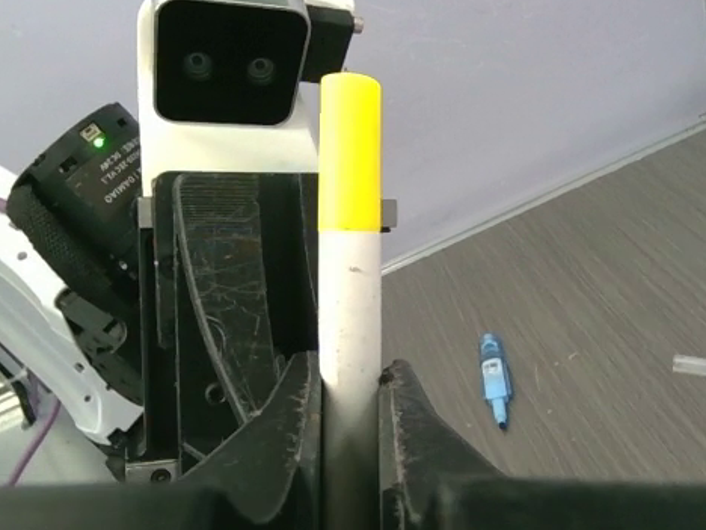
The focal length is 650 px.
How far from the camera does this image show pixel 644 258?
26.34 inches

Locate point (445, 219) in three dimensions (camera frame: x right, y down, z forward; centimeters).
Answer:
(12.8, -6.2, 90.1)

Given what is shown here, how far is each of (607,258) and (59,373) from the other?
1.775ft

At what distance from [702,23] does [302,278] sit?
83.7cm

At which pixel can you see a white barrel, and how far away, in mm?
(350, 305), 124 mm

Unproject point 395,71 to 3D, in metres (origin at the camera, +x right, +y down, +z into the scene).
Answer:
(0.051, -0.227, 0.776)

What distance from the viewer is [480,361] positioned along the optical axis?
2.120 feet

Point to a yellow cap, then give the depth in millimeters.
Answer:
[350,132], 125 millimeters

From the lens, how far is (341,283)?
0.125 meters

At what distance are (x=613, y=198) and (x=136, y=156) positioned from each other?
2.114ft

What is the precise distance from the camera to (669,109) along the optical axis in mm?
877

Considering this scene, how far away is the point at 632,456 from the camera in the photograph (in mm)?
508

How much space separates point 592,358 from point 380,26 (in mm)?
428

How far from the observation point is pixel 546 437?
21.80 inches

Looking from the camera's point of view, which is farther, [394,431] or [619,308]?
[619,308]

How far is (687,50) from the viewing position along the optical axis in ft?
2.737

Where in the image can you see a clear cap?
(700, 366)

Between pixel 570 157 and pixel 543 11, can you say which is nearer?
pixel 543 11

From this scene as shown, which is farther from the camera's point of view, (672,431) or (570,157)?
(570,157)

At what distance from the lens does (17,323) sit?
48.4cm
